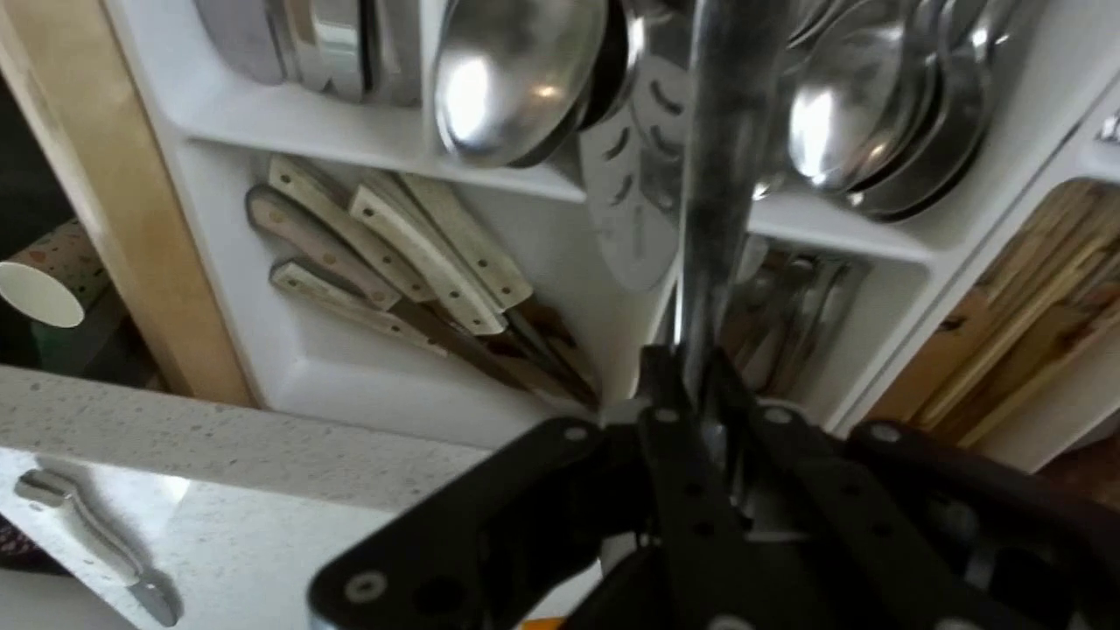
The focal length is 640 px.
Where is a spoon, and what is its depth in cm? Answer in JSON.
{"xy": [519, 45], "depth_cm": 23.6}
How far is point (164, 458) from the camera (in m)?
0.273
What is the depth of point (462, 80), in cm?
24.3
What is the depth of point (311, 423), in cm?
29.4
